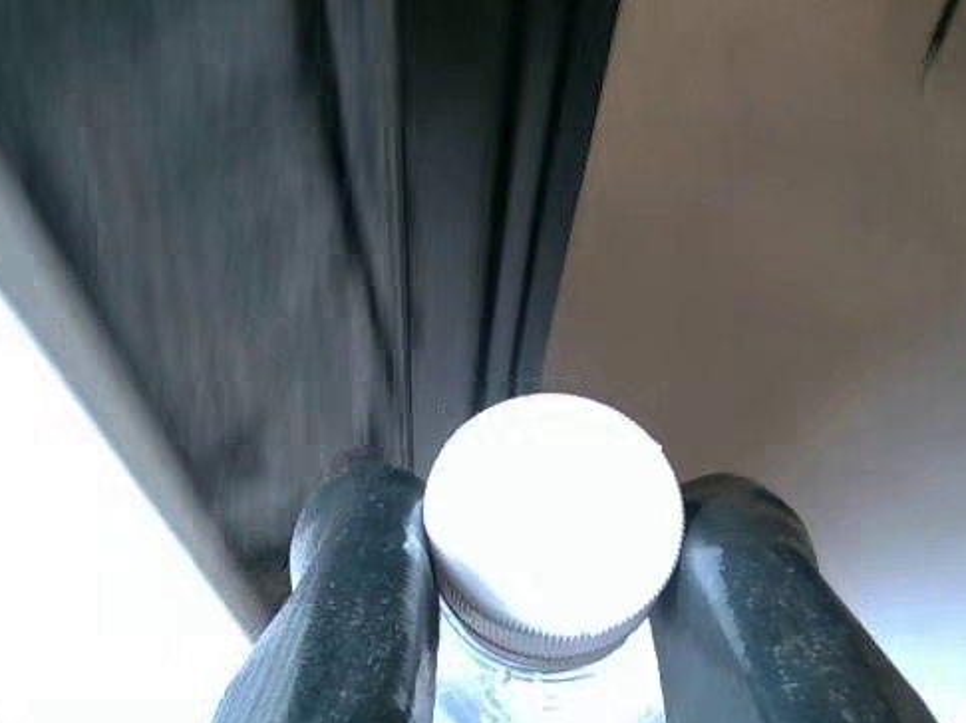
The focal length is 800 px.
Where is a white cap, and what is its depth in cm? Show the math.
Position in the image: (551, 495)
Endpoints: (488, 646), (607, 408)
Size in pixels = √((607 - 488)² + (646 - 408)²) = 266 px
Real size ≈ 2.9 cm
Depth = focal length × real size / size in pixels = 800 × 2.9 / 266 = 8.7 cm
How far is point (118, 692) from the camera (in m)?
0.799
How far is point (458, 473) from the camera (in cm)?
8.6
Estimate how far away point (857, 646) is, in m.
0.065
